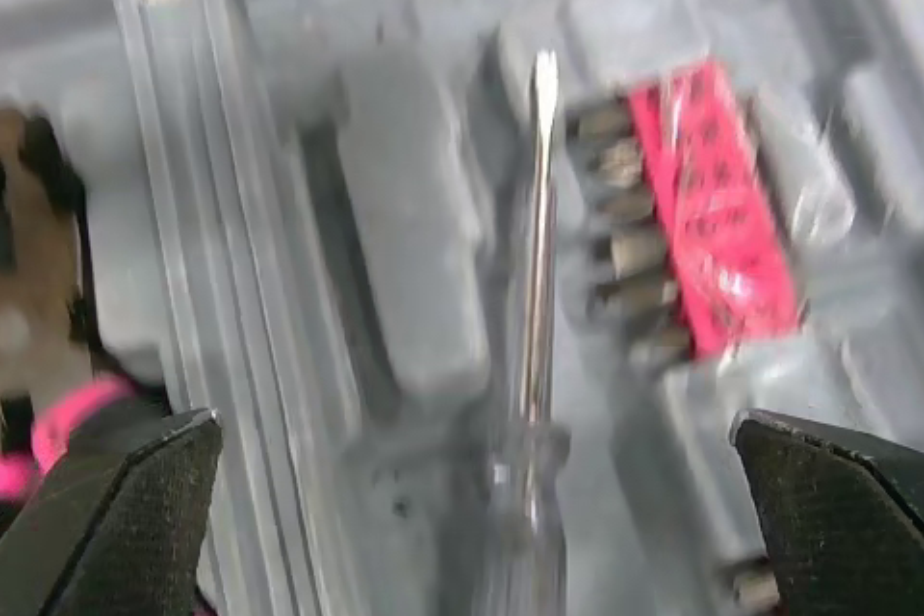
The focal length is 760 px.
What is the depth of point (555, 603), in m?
0.12
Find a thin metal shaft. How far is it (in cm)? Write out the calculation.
Position in the image: (534, 401)
Endpoints: (532, 424), (548, 53)
Size in the image = sqrt((548 - 532)**2 + (424 - 53)**2) = 371 px
Physical size ~ 6.4 cm
Depth = focal length * physical size / size in the image = 760 * 6.4 / 371 = 13.1 cm
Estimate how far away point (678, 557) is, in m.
0.12
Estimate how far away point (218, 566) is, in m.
0.11
